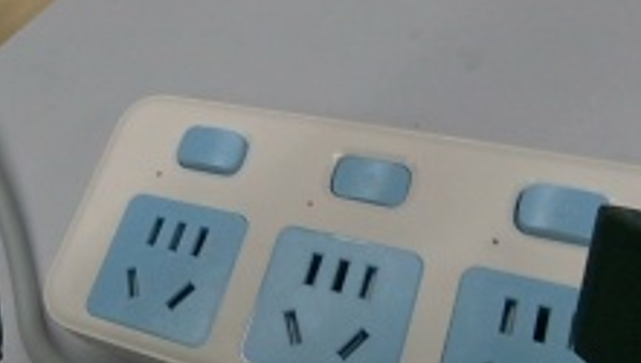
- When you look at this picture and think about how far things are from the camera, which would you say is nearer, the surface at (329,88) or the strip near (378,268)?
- The strip near (378,268)
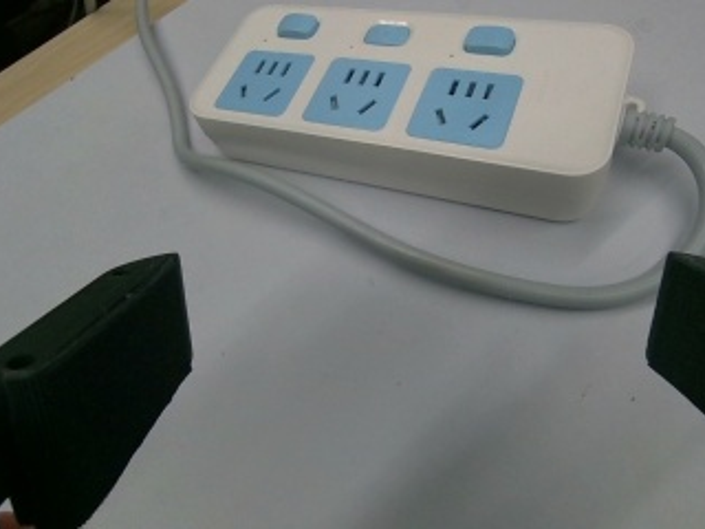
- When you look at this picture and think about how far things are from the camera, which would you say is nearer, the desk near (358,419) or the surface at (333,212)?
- The desk near (358,419)
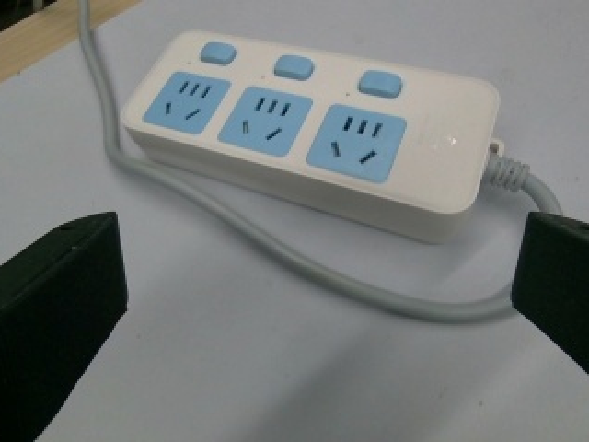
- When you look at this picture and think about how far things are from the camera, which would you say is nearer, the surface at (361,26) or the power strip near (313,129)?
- The power strip near (313,129)
